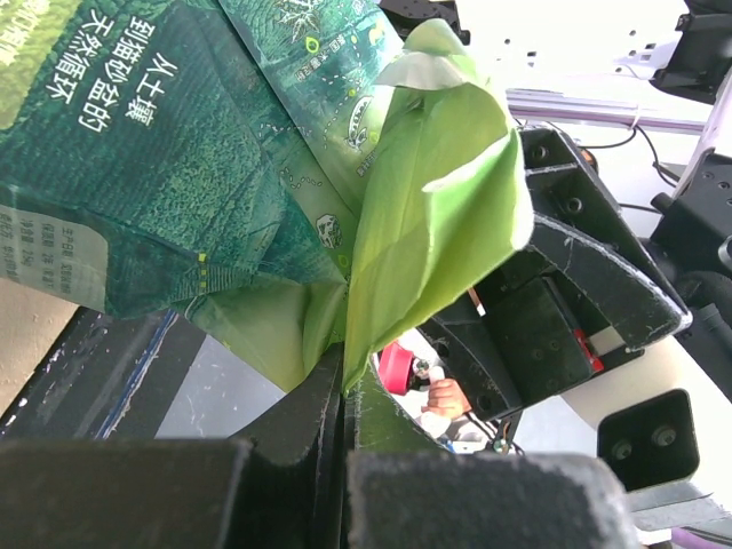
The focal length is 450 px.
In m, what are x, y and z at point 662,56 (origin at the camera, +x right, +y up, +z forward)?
(0.269, 0.206, 0.410)

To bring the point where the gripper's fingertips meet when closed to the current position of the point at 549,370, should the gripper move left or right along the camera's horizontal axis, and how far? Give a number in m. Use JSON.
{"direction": "right", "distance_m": 0.089}

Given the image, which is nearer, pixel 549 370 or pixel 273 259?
pixel 273 259

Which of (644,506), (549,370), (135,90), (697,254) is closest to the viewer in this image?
(135,90)

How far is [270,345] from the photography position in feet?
0.490

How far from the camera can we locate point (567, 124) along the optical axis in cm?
72.2

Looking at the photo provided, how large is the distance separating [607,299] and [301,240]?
0.361ft

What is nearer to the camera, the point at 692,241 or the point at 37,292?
the point at 37,292

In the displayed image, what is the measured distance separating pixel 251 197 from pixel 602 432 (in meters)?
0.178

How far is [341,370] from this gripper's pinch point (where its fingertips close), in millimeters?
34

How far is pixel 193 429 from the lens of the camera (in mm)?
352

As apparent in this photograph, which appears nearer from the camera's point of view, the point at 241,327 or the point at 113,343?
the point at 241,327

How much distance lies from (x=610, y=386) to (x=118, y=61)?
217 mm

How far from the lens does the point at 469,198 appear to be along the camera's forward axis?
0.285 feet

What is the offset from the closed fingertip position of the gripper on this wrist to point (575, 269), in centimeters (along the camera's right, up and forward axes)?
(8.0, 2.8, 1.0)

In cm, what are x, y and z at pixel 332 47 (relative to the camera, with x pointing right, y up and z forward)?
(-1.3, 7.6, 14.5)

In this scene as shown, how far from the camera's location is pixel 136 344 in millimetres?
278

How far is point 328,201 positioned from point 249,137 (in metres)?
0.031

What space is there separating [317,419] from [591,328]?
156mm

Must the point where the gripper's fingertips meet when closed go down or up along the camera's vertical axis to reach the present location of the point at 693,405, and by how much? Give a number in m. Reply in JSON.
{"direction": "down", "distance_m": 0.026}

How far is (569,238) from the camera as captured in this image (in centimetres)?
15.2

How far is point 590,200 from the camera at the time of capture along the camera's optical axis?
177 mm

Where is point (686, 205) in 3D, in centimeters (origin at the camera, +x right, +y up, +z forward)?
(18.7, 4.3, 26.2)

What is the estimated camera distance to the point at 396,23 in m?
0.413

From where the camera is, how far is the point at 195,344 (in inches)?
13.26

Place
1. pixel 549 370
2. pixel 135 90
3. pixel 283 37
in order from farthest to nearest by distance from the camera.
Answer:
pixel 549 370 > pixel 283 37 > pixel 135 90

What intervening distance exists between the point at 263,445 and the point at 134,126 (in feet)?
0.310
